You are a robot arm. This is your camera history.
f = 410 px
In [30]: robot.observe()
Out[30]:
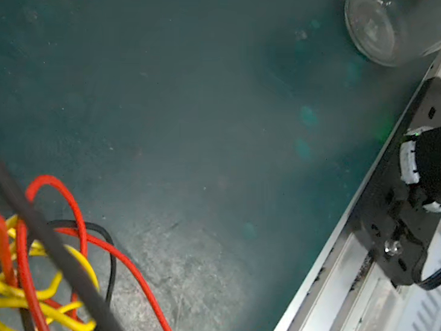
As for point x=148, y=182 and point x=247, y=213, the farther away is point x=247, y=213.
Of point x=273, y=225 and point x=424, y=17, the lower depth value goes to point x=273, y=225.
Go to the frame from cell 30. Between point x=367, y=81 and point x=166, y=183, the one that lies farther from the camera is point x=367, y=81.
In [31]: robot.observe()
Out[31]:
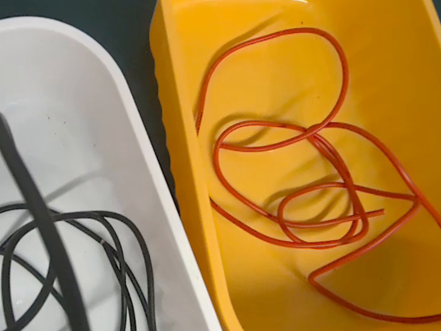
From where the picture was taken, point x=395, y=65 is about 12 inches away.
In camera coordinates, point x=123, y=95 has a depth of 7 inches.
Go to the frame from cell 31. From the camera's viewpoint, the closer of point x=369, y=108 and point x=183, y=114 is point x=183, y=114.
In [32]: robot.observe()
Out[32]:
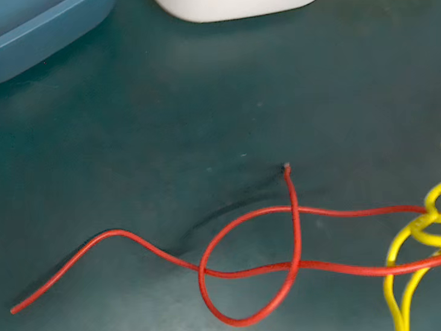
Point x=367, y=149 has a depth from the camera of 13 inches.
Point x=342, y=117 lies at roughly 13 inches from the camera.
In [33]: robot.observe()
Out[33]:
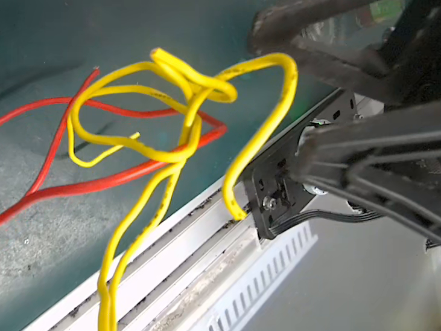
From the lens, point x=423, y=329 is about 29 inches away.
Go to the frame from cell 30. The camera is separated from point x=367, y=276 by 15 inches.
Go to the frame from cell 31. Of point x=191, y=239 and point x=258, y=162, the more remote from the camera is point x=258, y=162.
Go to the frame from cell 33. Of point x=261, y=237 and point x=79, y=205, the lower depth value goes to point x=79, y=205.
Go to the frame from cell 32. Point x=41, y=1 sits 11 inches from the camera.
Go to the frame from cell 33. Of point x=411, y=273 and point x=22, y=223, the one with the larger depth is point x=411, y=273.
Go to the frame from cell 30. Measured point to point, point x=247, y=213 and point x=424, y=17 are 8 inches apart.
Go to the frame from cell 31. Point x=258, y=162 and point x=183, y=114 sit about 4 inches from each other.
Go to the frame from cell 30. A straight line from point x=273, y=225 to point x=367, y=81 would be 7 inches long.
